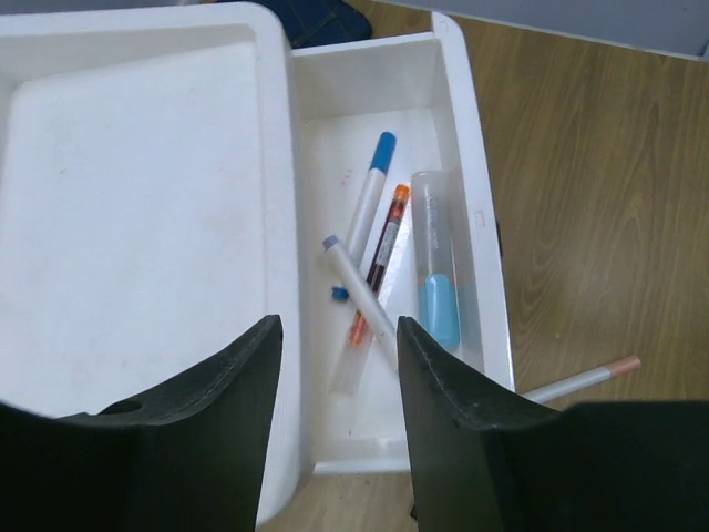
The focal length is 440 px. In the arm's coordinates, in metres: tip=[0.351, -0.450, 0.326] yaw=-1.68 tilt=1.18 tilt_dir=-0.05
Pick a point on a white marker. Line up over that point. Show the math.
White marker: pixel (359, 290)
Going straight down, the gripper lands at: (378, 362)
Offset right in the picture ≈ -0.011 m
Offset up in the picture ≈ 0.044 m
Picture right, in the arm's axes = (cos(yaw), sin(yaw)) = (cos(-1.68), sin(-1.68)) = (-0.109, -0.994)
Picture up, in the arm's axes = (-sin(yaw), cos(yaw)) = (0.994, -0.109)
Move = offset right × picture right + offset up × picture up = -0.011 × (-0.109, -0.994) + 0.044 × (0.994, -0.109) = (0.045, 0.006) m
New position = tip + move = (0.351, -0.450) + (0.045, 0.006) = (0.396, -0.444) m
Distance to move = √(0.045² + 0.006²) = 0.045 m
Lined up to begin with (within 0.02 m)? 0.045 ≥ 0.02, so no
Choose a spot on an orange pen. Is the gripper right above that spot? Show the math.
Orange pen: pixel (379, 261)
Going straight down, the gripper lands at: (378, 362)
Offset right in the picture ≈ 0.002 m
Offset up in the picture ≈ 0.064 m
Picture right, in the arm's axes = (cos(yaw), sin(yaw)) = (cos(-1.68), sin(-1.68)) = (-0.109, -0.994)
Picture up, in the arm's axes = (-sin(yaw), cos(yaw)) = (0.994, -0.109)
Move = offset right × picture right + offset up × picture up = 0.002 × (-0.109, -0.994) + 0.064 × (0.994, -0.109) = (0.063, -0.009) m
New position = tip + move = (0.351, -0.450) + (0.063, -0.009) = (0.414, -0.459) m
Distance to move = √(0.063² + (-0.009)²) = 0.064 m
Lined up (within 0.02 m)? 0.064 ≥ 0.02, so no
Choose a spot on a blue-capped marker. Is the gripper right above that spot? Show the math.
Blue-capped marker: pixel (369, 195)
Going straight down, the gripper lands at: (378, 362)
Offset right in the picture ≈ -0.004 m
Offset up in the picture ≈ 0.111 m
Picture right, in the arm's axes = (cos(yaw), sin(yaw)) = (cos(-1.68), sin(-1.68)) = (-0.109, -0.994)
Picture up, in the arm's axes = (-sin(yaw), cos(yaw)) = (0.994, -0.109)
Move = offset right × picture right + offset up × picture up = -0.004 × (-0.109, -0.994) + 0.111 × (0.994, -0.109) = (0.111, -0.008) m
New position = tip + move = (0.351, -0.450) + (0.111, -0.008) = (0.462, -0.458) m
Distance to move = √(0.111² + (-0.008)²) = 0.111 m
Lined up (within 0.02 m)? 0.111 ≥ 0.02, so no
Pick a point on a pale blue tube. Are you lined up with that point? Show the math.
Pale blue tube: pixel (435, 261)
Going straight down, the gripper lands at: (378, 362)
Offset right in the picture ≈ 0.039 m
Offset up in the picture ≈ 0.060 m
Picture right, in the arm's axes = (cos(yaw), sin(yaw)) = (cos(-1.68), sin(-1.68)) = (-0.109, -0.994)
Picture up, in the arm's axes = (-sin(yaw), cos(yaw)) = (0.994, -0.109)
Move = offset right × picture right + offset up × picture up = 0.039 × (-0.109, -0.994) + 0.060 × (0.994, -0.109) = (0.055, -0.045) m
New position = tip + move = (0.351, -0.450) + (0.055, -0.045) = (0.406, -0.495) m
Distance to move = √(0.055² + (-0.045)²) = 0.071 m
Lined up (within 0.02 m)? 0.071 ≥ 0.02, so no
